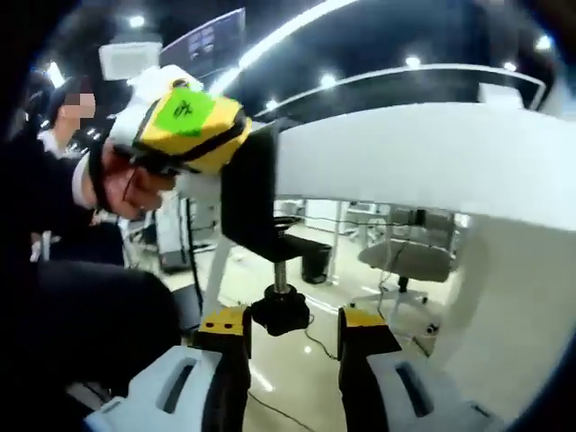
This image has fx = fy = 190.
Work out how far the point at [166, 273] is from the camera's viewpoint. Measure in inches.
52.0 in
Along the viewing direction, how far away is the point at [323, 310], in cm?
108.0 cm
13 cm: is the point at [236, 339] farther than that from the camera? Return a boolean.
False
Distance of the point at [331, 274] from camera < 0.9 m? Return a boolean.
False
